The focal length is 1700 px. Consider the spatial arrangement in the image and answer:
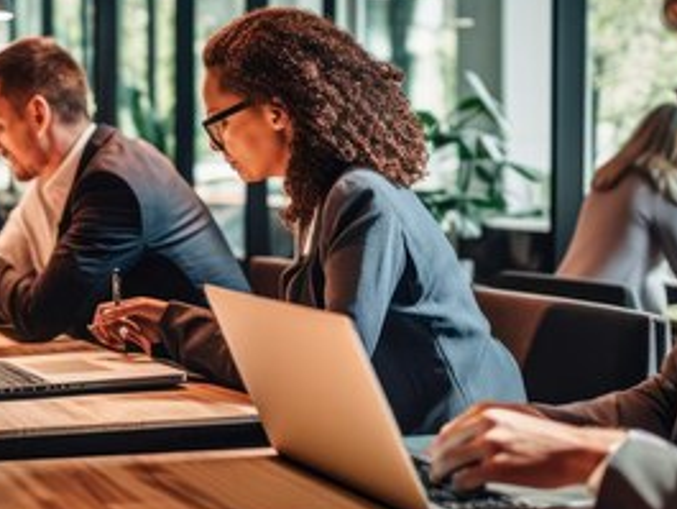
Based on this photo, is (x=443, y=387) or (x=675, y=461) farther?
(x=443, y=387)

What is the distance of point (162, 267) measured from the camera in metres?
3.76

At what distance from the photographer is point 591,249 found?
199 inches

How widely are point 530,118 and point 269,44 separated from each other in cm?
368

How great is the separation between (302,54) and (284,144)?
0.16 metres

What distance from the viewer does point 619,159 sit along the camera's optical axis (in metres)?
5.12

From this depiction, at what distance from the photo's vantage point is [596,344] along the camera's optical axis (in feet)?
9.34

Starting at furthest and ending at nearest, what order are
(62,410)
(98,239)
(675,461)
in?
(98,239)
(62,410)
(675,461)

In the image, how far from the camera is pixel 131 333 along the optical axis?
10.6ft

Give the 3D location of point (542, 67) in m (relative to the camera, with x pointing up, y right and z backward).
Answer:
(0.71, 0.78, -6.46)

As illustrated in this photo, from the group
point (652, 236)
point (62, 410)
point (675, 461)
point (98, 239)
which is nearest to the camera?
point (675, 461)

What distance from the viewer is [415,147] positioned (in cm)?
300

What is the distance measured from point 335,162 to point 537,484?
1.20m

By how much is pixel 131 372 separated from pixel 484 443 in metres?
1.30

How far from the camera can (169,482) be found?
2074 millimetres

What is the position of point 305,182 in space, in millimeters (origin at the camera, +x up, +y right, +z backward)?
(123, -57, -2917)

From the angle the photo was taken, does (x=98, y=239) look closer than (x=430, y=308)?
No

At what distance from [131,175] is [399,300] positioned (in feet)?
4.03

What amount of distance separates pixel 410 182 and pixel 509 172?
3.69m

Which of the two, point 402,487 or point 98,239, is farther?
point 98,239

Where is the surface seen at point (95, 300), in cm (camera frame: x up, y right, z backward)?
(-10, -53, -367)

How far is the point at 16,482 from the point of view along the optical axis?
206 centimetres

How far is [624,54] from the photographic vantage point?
18.6ft
